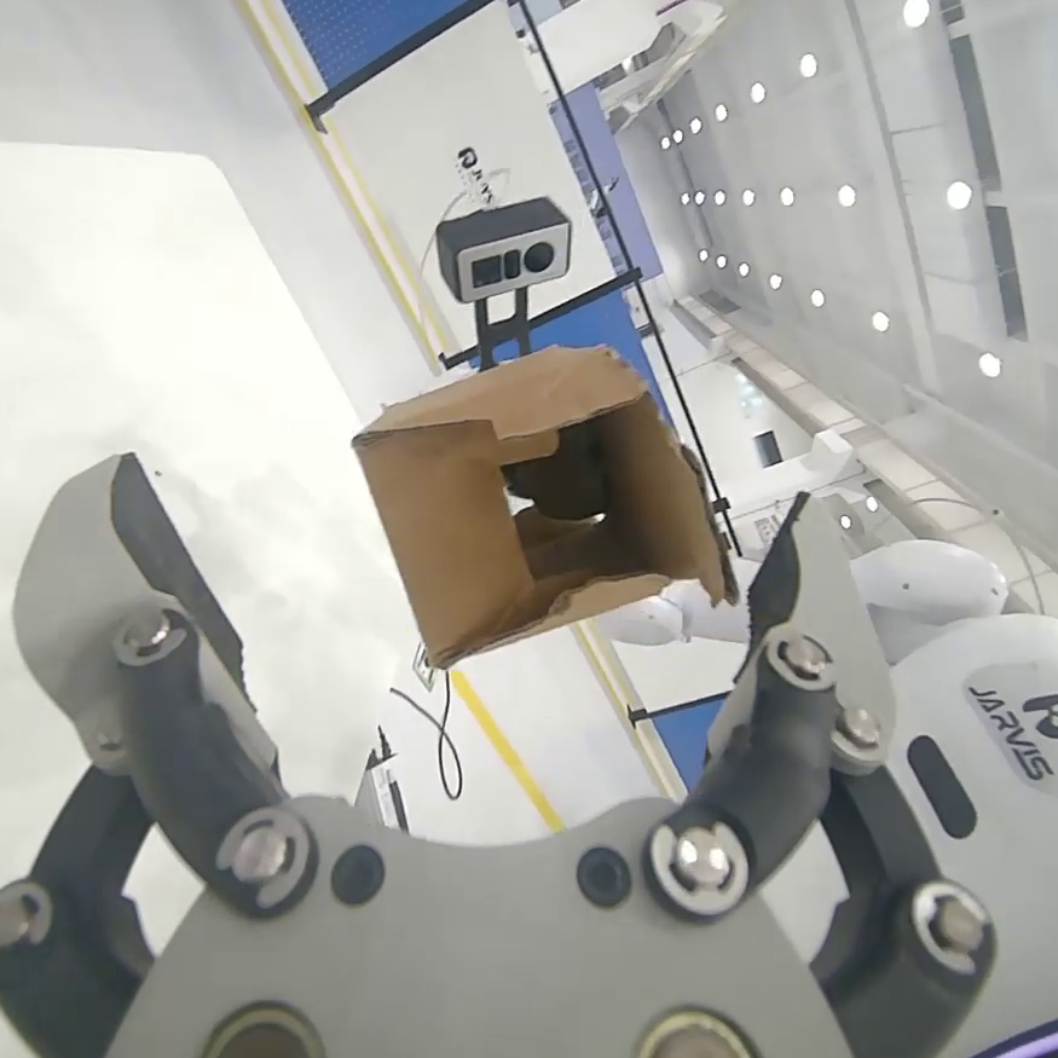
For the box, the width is 3.6 inches.
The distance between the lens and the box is 7.1 inches.
